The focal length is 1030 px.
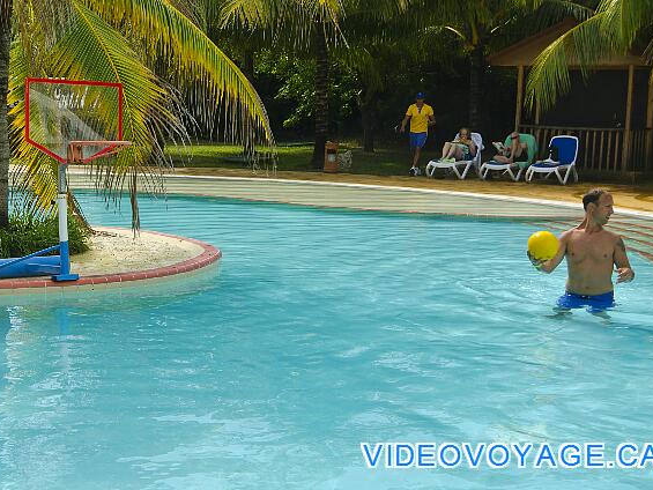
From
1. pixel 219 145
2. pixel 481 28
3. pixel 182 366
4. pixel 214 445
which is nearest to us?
pixel 214 445

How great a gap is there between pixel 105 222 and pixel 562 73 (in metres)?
9.46

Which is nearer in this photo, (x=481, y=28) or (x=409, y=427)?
(x=409, y=427)

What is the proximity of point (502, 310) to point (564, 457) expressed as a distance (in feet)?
13.0

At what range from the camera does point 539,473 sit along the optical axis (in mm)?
5924

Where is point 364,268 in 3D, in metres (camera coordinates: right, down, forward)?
(0.45, 0.28, 12.32)

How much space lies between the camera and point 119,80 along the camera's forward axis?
1009 cm

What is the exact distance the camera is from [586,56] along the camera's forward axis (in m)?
19.9

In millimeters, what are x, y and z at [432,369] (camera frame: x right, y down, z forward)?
(830, 970, 8072)

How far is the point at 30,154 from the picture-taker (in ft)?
37.0

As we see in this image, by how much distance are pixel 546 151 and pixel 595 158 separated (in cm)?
120

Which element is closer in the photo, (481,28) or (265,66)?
(481,28)

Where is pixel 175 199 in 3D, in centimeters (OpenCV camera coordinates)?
(-273, -82, 1860)

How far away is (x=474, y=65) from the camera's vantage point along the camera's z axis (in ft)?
77.6

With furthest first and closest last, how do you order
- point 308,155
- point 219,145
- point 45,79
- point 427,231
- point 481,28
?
point 219,145
point 308,155
point 481,28
point 427,231
point 45,79

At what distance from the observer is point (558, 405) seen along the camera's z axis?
7178 millimetres

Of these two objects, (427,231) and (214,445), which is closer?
(214,445)

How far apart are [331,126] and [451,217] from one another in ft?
65.6

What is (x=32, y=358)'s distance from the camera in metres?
8.15

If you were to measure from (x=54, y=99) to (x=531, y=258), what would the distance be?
4.63m

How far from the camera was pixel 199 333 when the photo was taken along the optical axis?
908cm

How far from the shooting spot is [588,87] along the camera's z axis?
78.9 feet

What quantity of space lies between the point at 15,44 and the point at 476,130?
1413 cm
